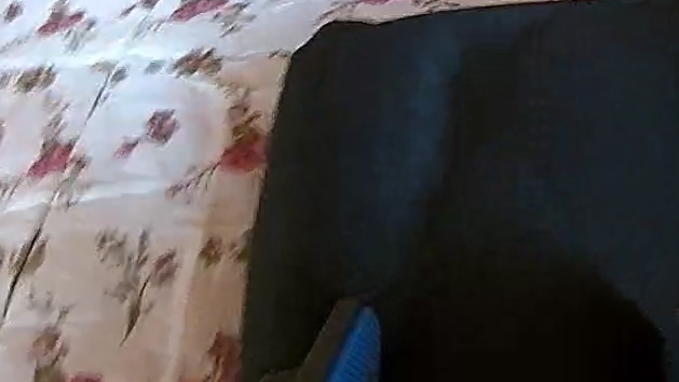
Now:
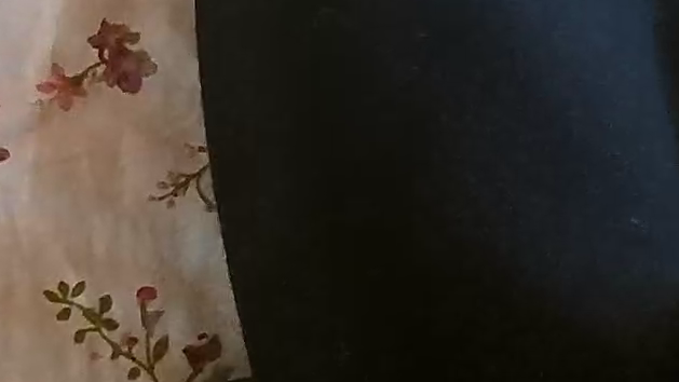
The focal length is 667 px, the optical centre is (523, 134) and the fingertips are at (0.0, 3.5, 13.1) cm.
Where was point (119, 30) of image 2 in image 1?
[229, 341]
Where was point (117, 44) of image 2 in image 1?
[228, 354]
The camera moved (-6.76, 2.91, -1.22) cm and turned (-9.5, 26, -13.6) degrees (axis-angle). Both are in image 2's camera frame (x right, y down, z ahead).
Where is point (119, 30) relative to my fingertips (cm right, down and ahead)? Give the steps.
Match in image 1: (229, 341)
Lens distortion: significant, but it mostly cancels in the depth
Corrected for the turn = (229, 341) rotated by (9.5, -26, 13.6) degrees = (-291, 137)
Disparity in x = -291 - 119 = -410 px
Pixels from centre = -291 - 523 = -814 px
Depth = (focal length · move right - pixels from centre · move ahead) / disparity = (667 · (-6.76) - (-814) · (-1.22)) / (-410) = (-4508.92 - 993.08) / (-410) = -5502 / (-410) = 13.4 cm
Right of the camera ≈ -9.4 cm
Down from the camera ≈ -2.4 cm
Offset = (right, down, depth) - fingertips = (-9.4, -2.4, 13.4) - (0.0, 3.5, 13.1) = (-9.4, -5.9, 0.3) cm
If I closed now, would that point be between the fingertips? no
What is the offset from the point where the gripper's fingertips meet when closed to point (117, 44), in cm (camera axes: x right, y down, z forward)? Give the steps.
Match in image 1: (228, 354)
Lens distortion: significant, but it mostly cancels in the depth
Corrected for the turn = (228, 354) rotated by (9.5, -26, 13.6) degrees = (-296, 154)
Disparity in x = -296 - 117 = -413 px
Pixels from centre = -296 - 523 = -819 px
Depth = (focal length · move right - pixels from centre · move ahead) / disparity = (667 · (-6.76) - (-819) · (-1.22)) / (-413) = (-4508.92 - 999.18) / (-413) = -5508.1 / (-413) = 13.3 cm
Right of the camera ≈ -9.4 cm
Down from the camera ≈ -2.1 cm
Offset = (right, down, depth) - fingertips = (-9.4, -2.1, 13.3) - (0.0, 3.5, 13.1) = (-9.4, -5.6, 0.2) cm
If I closed now, would that point be between the fingertips? no
